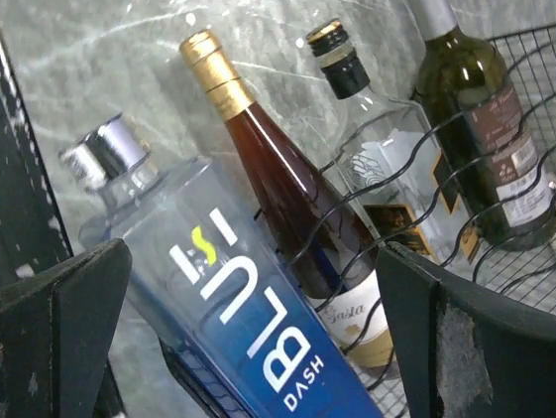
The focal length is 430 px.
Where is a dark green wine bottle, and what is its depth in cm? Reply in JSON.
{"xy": [464, 83], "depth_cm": 35.7}
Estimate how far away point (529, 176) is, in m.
0.38
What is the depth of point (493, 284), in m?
0.49
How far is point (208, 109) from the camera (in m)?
0.35
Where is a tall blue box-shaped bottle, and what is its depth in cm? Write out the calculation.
Pixel: (213, 294)
Edges: (161, 336), (276, 258)
Size in pixels = sqrt((276 - 161)**2 + (336 - 258)**2) = 139 px
Actual size ~ 6.5 cm
Depth = focal length * actual size / size in pixels = 430 * 6.5 / 139 = 20.1 cm
